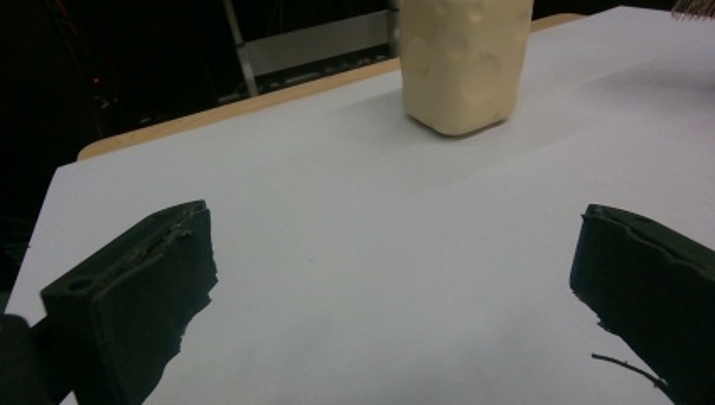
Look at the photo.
What depth does the camera see the cream cup @ (462, 63) at?
A. 0.269 meters B. 0.137 meters
Answer: A
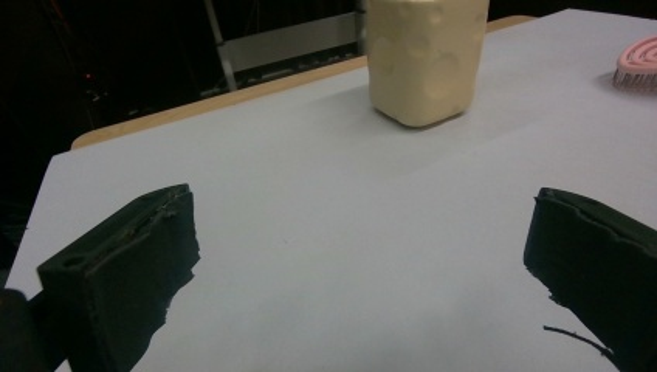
What depth does the camera see point (402, 225) at?
A. 0.491 meters B. 0.102 meters C. 0.047 meters D. 0.224 meters
Answer: D
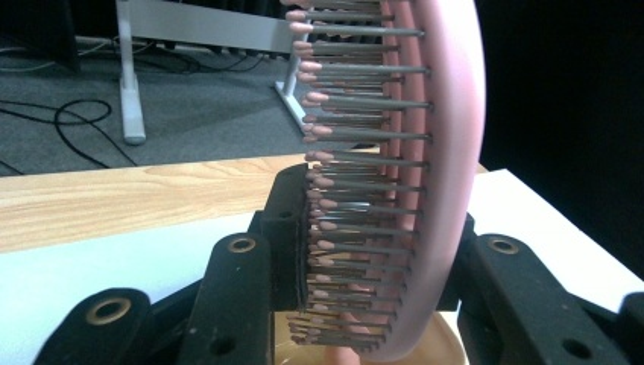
What depth does the camera see the brush @ (444, 152) at?
A. 0.118 meters B. 0.067 meters C. 0.207 meters D. 0.364 meters
Answer: B
